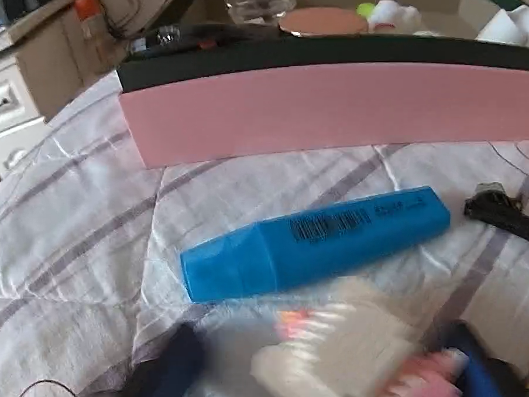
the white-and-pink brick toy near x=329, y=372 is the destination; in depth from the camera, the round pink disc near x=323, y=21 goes closer
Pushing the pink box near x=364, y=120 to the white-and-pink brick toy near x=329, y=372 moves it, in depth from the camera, closer
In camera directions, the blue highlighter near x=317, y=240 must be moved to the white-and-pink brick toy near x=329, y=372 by 0.003m right, 0.031m down and 0.037m back.
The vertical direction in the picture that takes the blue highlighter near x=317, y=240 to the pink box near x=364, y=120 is up.
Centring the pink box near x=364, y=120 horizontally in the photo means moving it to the left.
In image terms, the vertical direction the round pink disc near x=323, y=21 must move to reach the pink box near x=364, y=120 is down.
